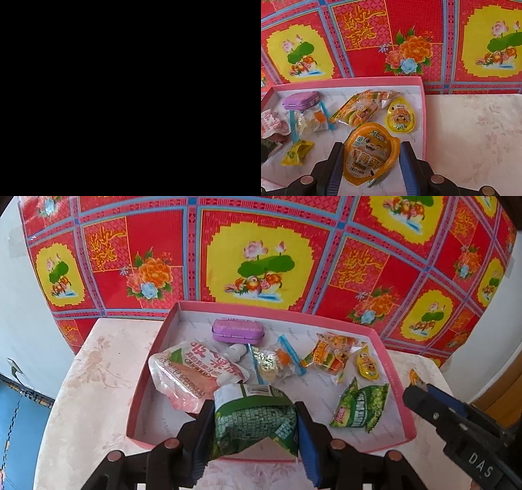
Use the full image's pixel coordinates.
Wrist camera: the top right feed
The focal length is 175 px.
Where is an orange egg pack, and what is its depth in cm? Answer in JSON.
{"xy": [371, 157], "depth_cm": 11.2}
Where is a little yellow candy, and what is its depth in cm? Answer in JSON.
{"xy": [298, 152], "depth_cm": 20.3}
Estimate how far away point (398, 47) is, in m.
0.215
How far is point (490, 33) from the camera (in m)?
0.167
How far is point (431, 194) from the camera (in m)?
0.067
